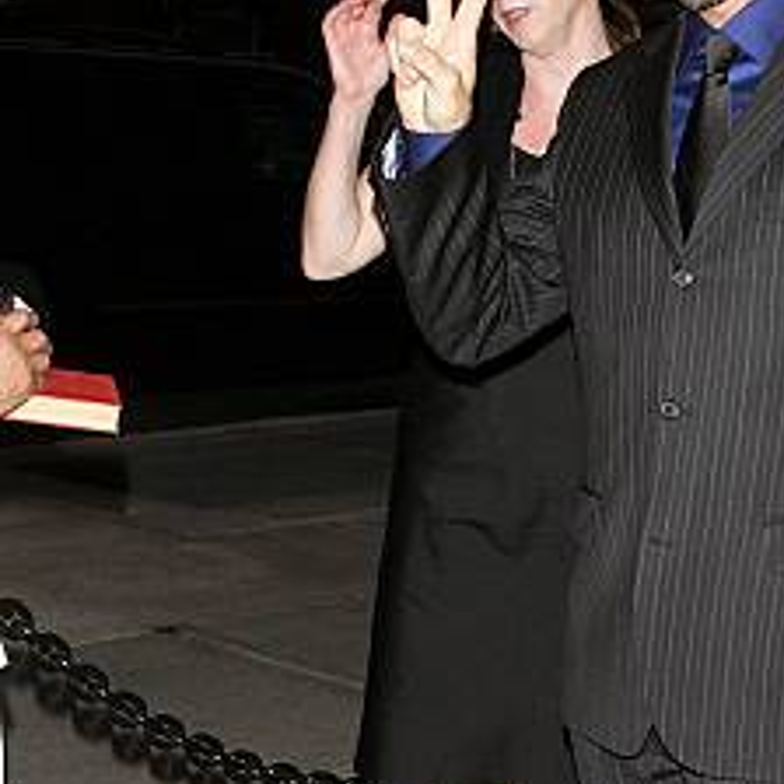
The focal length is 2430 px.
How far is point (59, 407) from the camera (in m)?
3.54
